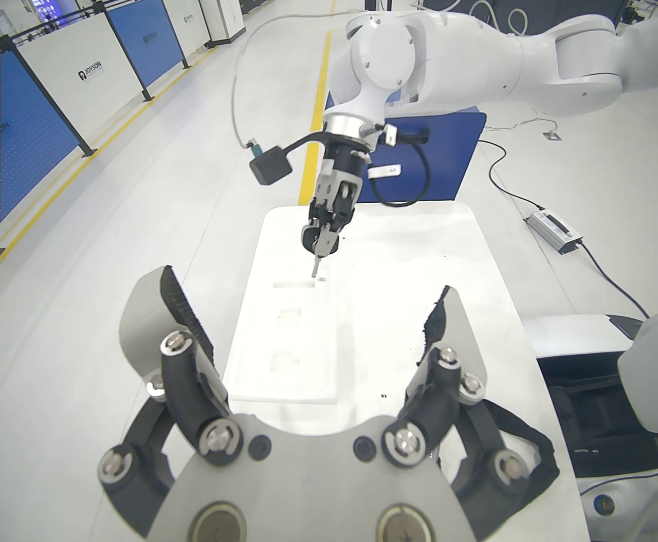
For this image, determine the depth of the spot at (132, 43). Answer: about 2.910m
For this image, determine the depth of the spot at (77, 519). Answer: about 0.787m
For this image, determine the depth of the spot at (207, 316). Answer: about 1.255m
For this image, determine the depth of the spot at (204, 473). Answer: about 0.053m
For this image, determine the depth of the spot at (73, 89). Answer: about 2.306m
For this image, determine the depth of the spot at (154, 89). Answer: about 3.525m
